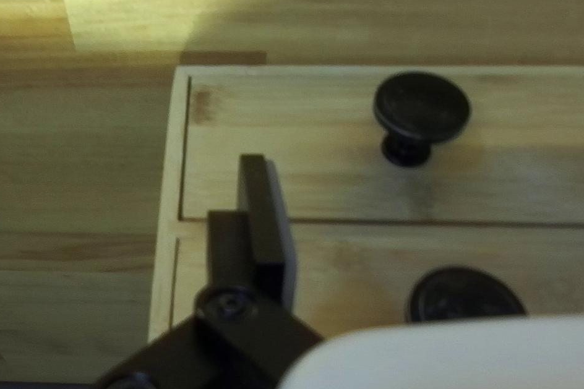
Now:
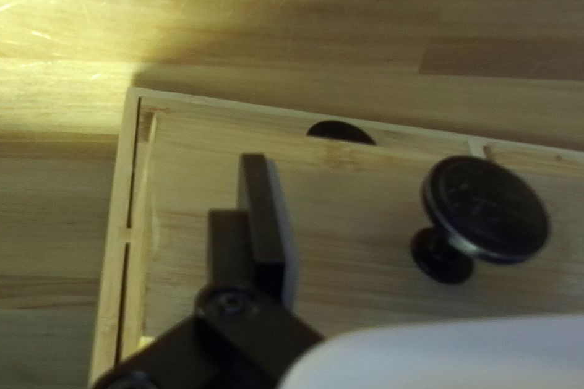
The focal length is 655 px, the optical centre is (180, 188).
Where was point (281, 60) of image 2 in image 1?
out of view
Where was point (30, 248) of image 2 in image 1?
[116, 201]
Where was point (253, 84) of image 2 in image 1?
out of view
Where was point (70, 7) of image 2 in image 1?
out of view
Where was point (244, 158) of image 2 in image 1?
on the gripper
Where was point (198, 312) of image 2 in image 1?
on the gripper
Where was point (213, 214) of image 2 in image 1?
on the gripper
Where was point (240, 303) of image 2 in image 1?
on the gripper
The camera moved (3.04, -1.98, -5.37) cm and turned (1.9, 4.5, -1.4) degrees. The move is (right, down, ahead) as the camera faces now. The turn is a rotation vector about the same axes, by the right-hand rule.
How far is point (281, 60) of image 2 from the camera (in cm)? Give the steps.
Same point in image 1: out of view, so can't triangulate
Depth by eye ≈ 28.5 cm
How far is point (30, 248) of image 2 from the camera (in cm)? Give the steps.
Same point in image 1: (116, 201)
Lens distortion: small
Without the rotation = (116, 201) rotated by (-1.9, -4.5, 1.4) degrees = (63, 221)
Shift in x = 63 - 30 = 33 px
Pixels from centre = 63 - 180 = -117 px
Depth = (focal length * move right - pixels from centre * move ahead) / shift = (655 * 3.04 - (-117) * (-5.37)) / 33 = (1991.2 - 628.29) / 33 = 1362.91 / 33 = 41.3 cm
